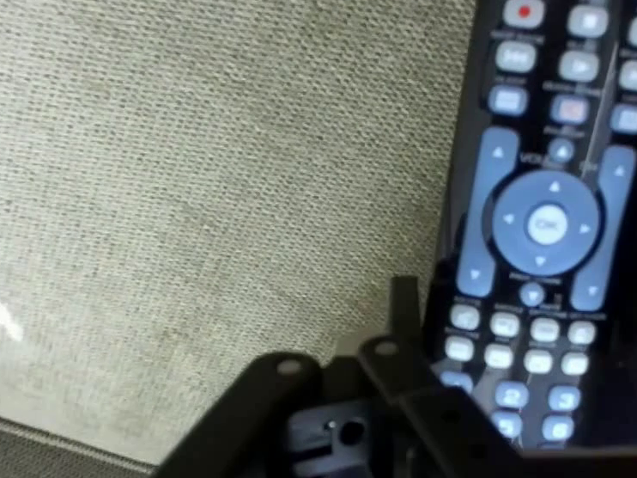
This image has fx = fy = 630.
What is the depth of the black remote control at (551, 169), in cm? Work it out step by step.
True span ≈ 4.2 cm
Edge pixels: (453, 151), (632, 184)
Span in the image = √((632 - 453)² + (184 - 151)²) = 182 px
Depth = focal length × true span / span in the image = 630 × 4.2 / 182 = 14.5 cm
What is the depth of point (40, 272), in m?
0.33
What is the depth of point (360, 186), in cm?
29.8
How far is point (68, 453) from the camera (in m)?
0.41
